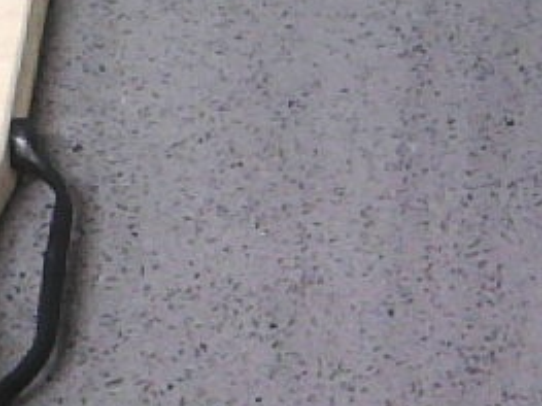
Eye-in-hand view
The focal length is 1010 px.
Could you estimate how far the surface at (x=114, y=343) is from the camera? 30.5 cm
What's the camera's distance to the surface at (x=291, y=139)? 34.4 cm
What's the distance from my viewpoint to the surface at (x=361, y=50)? 36.6 cm
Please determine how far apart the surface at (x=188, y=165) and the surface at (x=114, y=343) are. 6.6 cm
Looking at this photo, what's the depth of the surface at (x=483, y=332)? 29.4 cm
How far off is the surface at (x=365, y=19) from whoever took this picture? 37.6 cm
